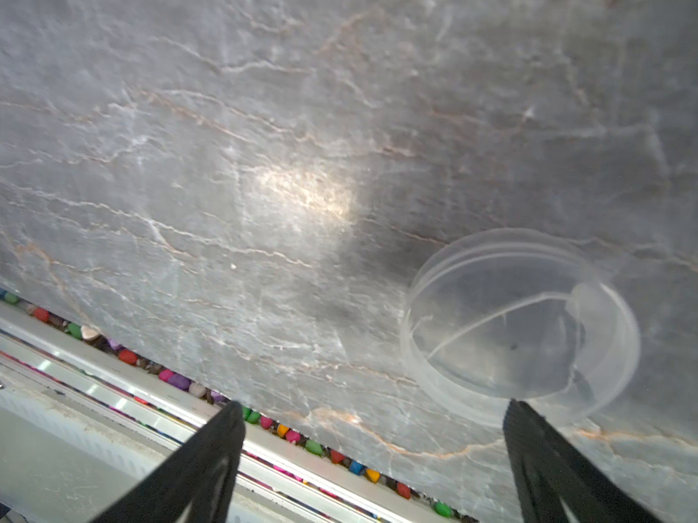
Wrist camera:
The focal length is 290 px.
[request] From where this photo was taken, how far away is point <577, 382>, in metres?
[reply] 0.093 m
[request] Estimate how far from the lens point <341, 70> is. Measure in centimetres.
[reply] 7.6 cm
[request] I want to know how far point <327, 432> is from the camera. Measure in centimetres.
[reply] 15.4 cm
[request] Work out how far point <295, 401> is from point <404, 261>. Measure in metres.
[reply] 0.096 m
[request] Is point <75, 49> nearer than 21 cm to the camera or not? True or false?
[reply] True
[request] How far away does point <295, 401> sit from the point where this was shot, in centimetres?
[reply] 15.1 cm
